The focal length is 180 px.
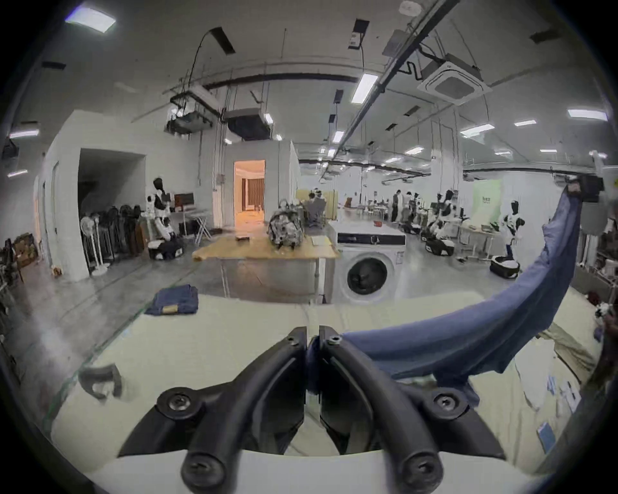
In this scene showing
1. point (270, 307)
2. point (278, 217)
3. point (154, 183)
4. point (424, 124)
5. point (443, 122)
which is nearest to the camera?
point (270, 307)

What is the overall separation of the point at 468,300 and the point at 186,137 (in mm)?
7139

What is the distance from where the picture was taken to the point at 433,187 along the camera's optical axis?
18.505 feet

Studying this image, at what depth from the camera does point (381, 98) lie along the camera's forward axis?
204.12 inches

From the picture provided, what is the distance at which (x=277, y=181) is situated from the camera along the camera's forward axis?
5906 mm

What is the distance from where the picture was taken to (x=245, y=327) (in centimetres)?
68.6

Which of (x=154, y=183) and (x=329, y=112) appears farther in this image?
(x=329, y=112)

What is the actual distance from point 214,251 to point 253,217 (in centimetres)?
559.7

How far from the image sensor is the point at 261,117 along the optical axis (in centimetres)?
426.8

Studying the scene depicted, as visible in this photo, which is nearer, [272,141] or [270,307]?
[270,307]

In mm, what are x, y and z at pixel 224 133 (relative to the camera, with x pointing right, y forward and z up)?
(-2937, 5140, 3961)

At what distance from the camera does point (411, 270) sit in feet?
9.44

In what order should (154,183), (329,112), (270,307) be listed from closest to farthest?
(270,307), (154,183), (329,112)

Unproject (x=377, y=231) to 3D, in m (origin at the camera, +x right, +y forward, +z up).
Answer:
(0.555, 1.422, 0.131)

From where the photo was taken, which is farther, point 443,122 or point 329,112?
point 329,112

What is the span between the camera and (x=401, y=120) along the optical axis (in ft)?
21.98

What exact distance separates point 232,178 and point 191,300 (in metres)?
6.06

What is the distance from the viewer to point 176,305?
27.40 inches

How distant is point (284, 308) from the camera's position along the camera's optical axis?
86.1 centimetres

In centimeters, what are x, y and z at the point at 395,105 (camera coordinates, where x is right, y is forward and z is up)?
(354.2, 555.5, 586.5)

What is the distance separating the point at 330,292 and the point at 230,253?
34.23 inches

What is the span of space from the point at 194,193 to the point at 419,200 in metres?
7.99

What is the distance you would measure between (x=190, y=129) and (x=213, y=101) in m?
1.94
